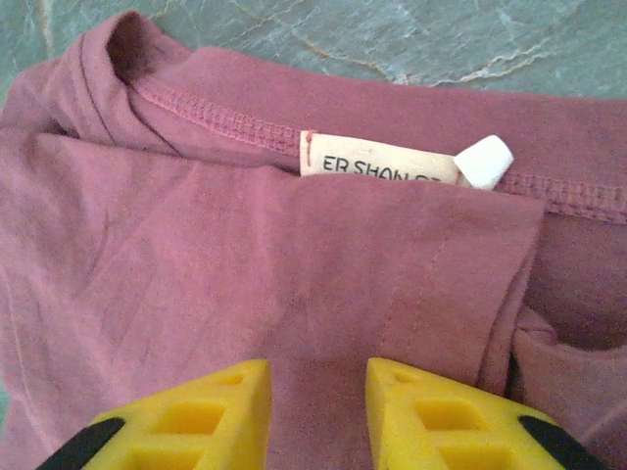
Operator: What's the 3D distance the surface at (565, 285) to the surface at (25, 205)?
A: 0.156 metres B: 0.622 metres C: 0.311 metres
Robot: A
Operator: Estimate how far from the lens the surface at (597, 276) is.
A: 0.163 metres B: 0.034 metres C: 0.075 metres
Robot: C
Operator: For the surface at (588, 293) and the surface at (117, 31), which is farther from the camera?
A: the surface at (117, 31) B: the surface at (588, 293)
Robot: A
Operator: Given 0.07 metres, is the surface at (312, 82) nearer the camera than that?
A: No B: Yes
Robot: A
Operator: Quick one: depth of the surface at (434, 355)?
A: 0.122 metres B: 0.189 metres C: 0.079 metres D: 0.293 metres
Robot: C
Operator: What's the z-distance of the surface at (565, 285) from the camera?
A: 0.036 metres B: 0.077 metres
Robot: B
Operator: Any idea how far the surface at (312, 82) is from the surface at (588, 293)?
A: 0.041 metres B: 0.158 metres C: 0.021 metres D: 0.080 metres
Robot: D
